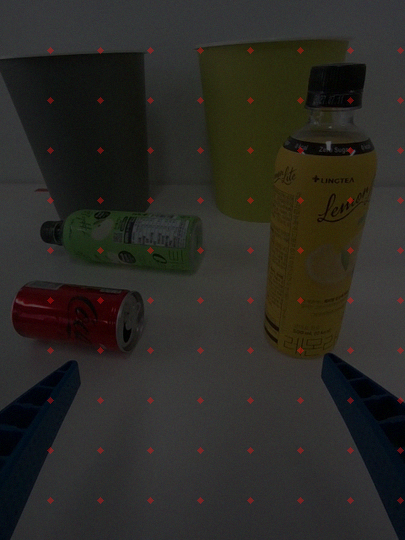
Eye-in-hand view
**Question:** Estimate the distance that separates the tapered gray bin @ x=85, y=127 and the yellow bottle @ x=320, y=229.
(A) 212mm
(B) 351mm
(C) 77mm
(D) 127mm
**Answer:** (B)

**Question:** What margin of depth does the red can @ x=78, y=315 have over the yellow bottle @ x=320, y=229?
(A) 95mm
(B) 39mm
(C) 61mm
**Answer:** (C)

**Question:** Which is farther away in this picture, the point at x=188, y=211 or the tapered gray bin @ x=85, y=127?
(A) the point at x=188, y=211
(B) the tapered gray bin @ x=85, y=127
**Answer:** (A)

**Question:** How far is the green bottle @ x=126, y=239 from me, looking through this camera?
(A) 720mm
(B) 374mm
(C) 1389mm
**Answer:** (B)

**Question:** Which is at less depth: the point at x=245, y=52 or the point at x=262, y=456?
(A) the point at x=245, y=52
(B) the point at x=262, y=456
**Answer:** (B)

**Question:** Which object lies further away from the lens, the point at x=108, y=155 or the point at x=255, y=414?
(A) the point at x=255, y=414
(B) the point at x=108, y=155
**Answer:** (B)

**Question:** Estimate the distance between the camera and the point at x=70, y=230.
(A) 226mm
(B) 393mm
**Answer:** (B)

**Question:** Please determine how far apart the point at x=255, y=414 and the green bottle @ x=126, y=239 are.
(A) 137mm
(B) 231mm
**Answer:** (B)

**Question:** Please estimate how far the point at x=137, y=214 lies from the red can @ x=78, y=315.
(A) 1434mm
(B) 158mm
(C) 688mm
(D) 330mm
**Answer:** (B)

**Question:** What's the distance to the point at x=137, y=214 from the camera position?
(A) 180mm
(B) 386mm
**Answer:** (B)

